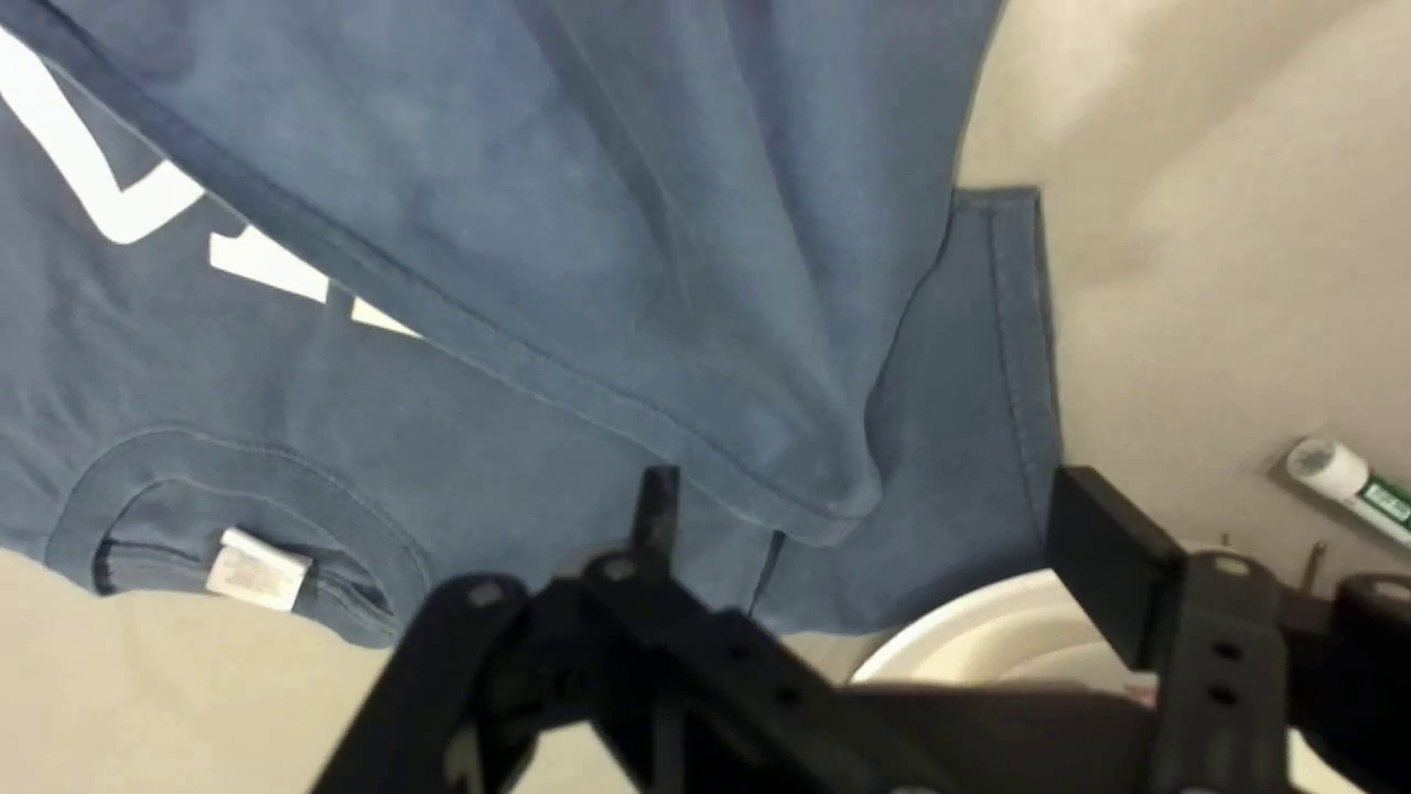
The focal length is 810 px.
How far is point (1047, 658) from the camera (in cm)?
31.9
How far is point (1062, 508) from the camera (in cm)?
15.8
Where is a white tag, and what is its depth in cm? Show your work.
Location: (259, 569)
Opposite edges: (216, 557), (299, 591)
Span in the image = sqrt((299 - 216)^2 + (591 - 557)^2) = 90 px
True span ≈ 3.5 cm
Depth = focal length * true span / span in the image = 810 * 3.5 / 90 = 31.5 cm
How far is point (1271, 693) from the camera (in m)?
0.086
